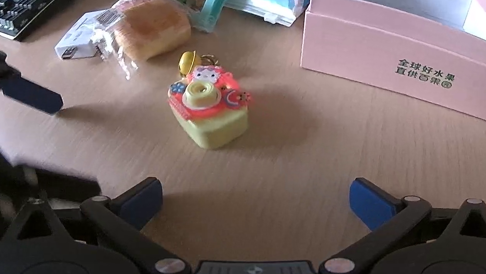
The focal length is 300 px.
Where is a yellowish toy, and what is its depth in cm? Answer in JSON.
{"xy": [209, 104], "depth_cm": 18.1}
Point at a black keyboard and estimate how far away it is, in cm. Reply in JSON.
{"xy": [18, 12], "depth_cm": 30.2}
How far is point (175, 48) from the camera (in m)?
0.263
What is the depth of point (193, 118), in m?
0.178
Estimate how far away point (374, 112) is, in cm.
22.0
